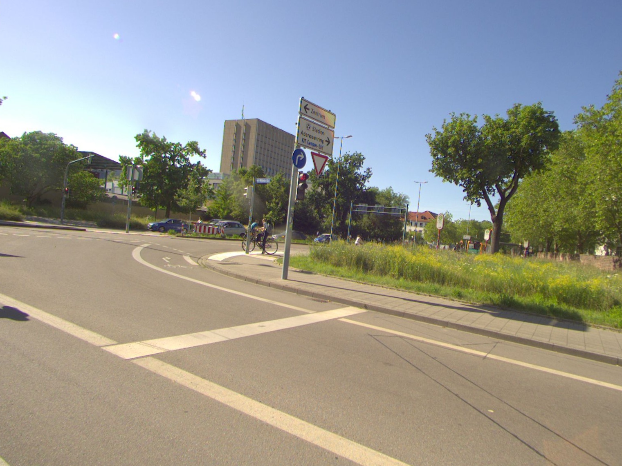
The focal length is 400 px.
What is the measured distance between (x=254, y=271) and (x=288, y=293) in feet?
11.1

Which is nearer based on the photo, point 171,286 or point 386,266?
point 171,286

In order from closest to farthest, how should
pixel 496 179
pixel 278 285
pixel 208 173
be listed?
pixel 278 285 < pixel 496 179 < pixel 208 173

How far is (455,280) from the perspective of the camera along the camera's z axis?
12990 mm

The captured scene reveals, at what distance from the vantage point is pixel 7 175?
3997cm

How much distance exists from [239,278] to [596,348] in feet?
29.7

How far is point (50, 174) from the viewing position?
3877 cm

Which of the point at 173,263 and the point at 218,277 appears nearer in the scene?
the point at 218,277

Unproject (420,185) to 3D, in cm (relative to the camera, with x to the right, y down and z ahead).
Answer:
(2001, -838, 7303)

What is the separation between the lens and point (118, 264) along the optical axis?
12256 mm

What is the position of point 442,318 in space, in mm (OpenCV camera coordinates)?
(2923, 1824, 8771)

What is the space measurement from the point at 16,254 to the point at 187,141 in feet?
154

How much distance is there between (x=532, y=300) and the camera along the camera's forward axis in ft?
36.0

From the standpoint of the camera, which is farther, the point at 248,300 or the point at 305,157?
the point at 305,157

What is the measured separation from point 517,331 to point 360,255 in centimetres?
755

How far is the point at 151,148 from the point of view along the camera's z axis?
2107 inches

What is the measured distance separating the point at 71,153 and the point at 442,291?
1604 inches

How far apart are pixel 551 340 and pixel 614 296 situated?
5.02 meters

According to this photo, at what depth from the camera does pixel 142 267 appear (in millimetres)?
12231

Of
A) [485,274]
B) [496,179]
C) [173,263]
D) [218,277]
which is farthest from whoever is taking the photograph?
[496,179]

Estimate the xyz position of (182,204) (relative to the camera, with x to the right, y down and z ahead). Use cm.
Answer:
(-1455, -312, 4655)

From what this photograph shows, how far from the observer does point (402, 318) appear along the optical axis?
889 centimetres

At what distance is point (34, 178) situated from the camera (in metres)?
43.1
